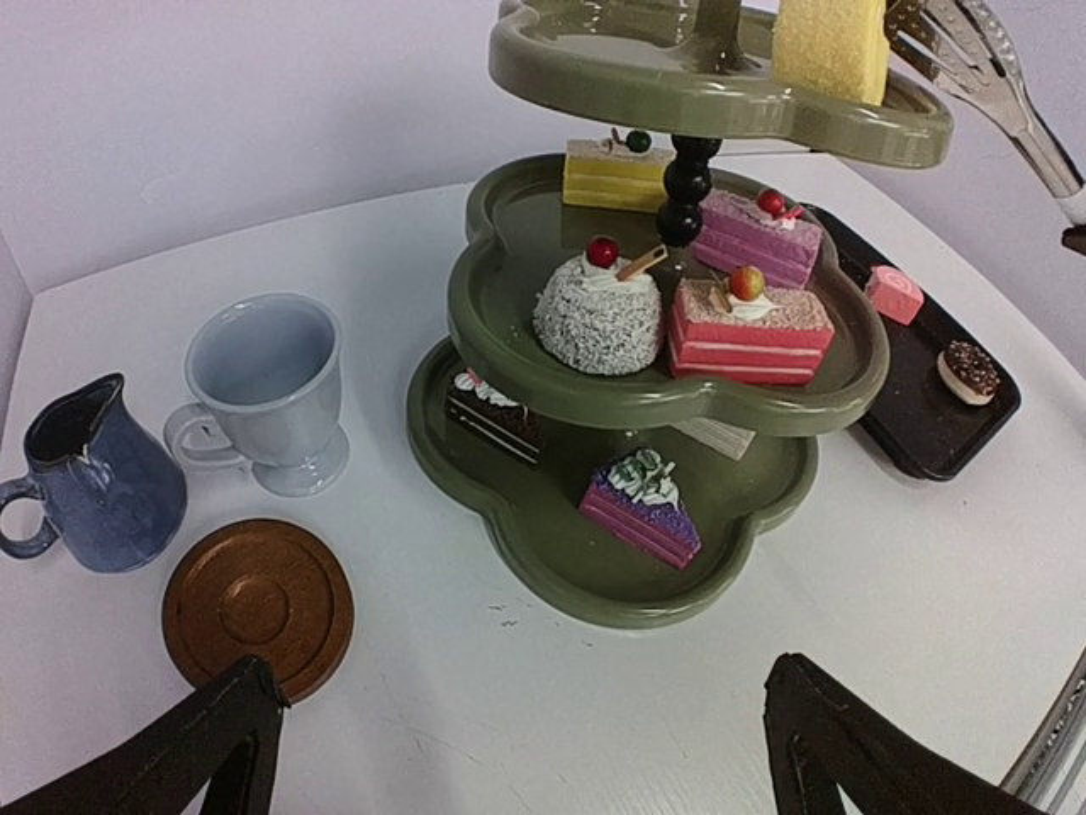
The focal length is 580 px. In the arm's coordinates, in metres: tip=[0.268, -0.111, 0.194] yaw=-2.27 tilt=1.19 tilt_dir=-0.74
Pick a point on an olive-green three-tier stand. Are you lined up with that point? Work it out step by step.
Olive-green three-tier stand: at (696, 92)
Where the gripper would land if lowered straight down: (484, 779)
Gap right in the image ≈ 0.042 m
Gap up in the image ≈ 0.136 m
Image right, in the arm's axes = (cos(yaw), sin(yaw)) = (cos(-2.27), sin(-2.27)) = (-0.644, -0.765)
Image up, in the arm's axes = (-sin(yaw), cos(yaw)) = (0.765, -0.644)
Move = gap right × image right + gap up × image up = 0.042 × (-0.644, -0.765) + 0.136 × (0.765, -0.644) = (0.077, -0.120) m
Goal = tip + move = (0.268, -0.111) + (0.077, -0.120) = (0.345, -0.231) m
Distance to move = √(0.077² + (-0.120)²) = 0.143 m
Lined up (within 0.02 m)? 0.143 ≥ 0.02, so no
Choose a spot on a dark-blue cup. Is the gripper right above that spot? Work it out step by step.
Dark-blue cup: at (107, 483)
Where the gripper would land if lowered straight down: (484, 779)
Gap right in the image ≈ -0.214 m
Gap up in the image ≈ 0.113 m
Image right, in the arm's axes = (cos(yaw), sin(yaw)) = (cos(-2.27), sin(-2.27)) = (-0.644, -0.765)
Image up, in the arm's axes = (-sin(yaw), cos(yaw)) = (0.765, -0.644)
Move = gap right × image right + gap up × image up = -0.214 × (-0.644, -0.765) + 0.113 × (0.765, -0.644) = (0.224, 0.091) m
Goal = tip + move = (0.268, -0.111) + (0.224, 0.091) = (0.492, -0.020) m
Distance to move = √(0.224² + 0.091²) = 0.242 m
Lined up (within 0.02 m)? 0.242 ≥ 0.02, so no
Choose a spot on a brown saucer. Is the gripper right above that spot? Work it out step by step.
Brown saucer: at (262, 590)
Where the gripper would land if lowered straight down: (484, 779)
Gap right in the image ≈ -0.127 m
Gap up in the image ≈ 0.088 m
Image right, in the arm's axes = (cos(yaw), sin(yaw)) = (cos(-2.27), sin(-2.27)) = (-0.644, -0.765)
Image up, in the arm's axes = (-sin(yaw), cos(yaw)) = (0.765, -0.644)
Move = gap right × image right + gap up × image up = -0.127 × (-0.644, -0.765) + 0.088 × (0.765, -0.644) = (0.149, 0.040) m
Goal = tip + move = (0.268, -0.111) + (0.149, 0.040) = (0.417, -0.071) m
Distance to move = √(0.149² + 0.040²) = 0.154 m
Lined up (within 0.02 m)? 0.154 ≥ 0.02, so no
